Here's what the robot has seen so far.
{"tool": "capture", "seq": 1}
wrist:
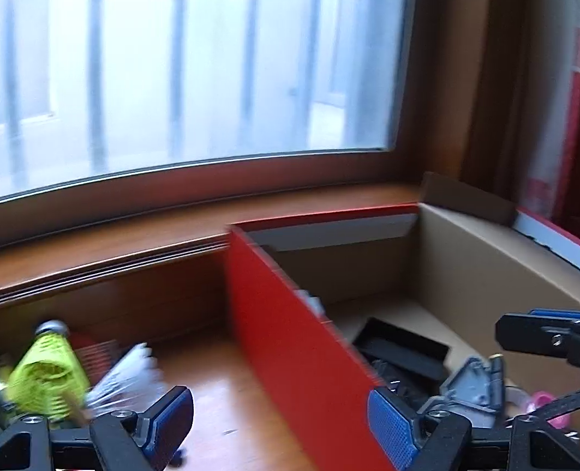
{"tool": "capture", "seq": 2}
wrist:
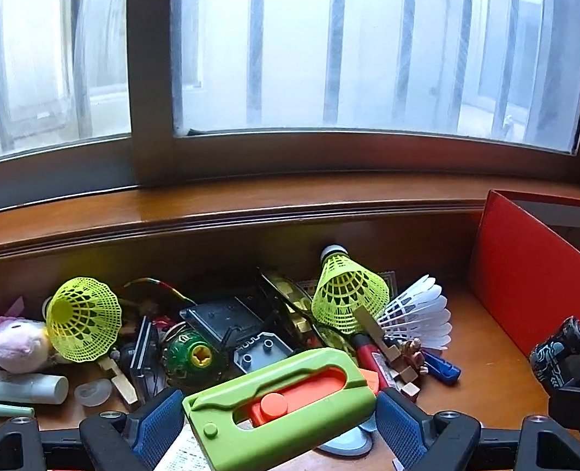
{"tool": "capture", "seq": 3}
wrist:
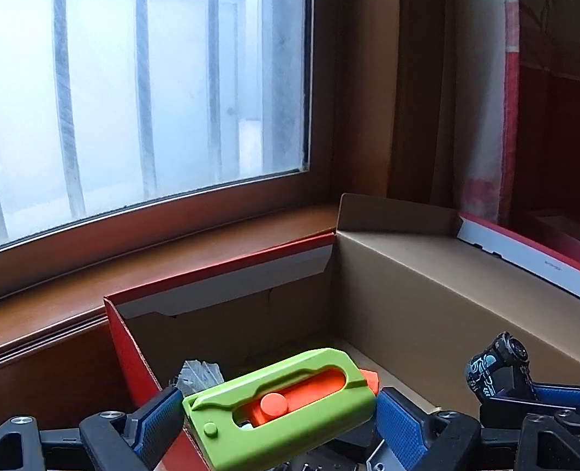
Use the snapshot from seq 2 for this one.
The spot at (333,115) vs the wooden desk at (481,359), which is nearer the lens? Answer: wooden desk at (481,359)
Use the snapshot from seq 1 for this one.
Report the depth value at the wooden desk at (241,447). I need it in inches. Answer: 11.0
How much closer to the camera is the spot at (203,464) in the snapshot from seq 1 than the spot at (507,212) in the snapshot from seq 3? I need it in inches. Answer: 10.4
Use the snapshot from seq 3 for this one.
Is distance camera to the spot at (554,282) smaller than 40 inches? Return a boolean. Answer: true
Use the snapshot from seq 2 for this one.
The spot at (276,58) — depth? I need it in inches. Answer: 21.0
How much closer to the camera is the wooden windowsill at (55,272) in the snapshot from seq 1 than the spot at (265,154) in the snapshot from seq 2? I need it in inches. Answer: 4.9
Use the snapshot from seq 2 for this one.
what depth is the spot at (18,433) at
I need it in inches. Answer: 2.9
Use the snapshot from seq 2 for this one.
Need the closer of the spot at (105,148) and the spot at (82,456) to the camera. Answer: spot at (82,456)
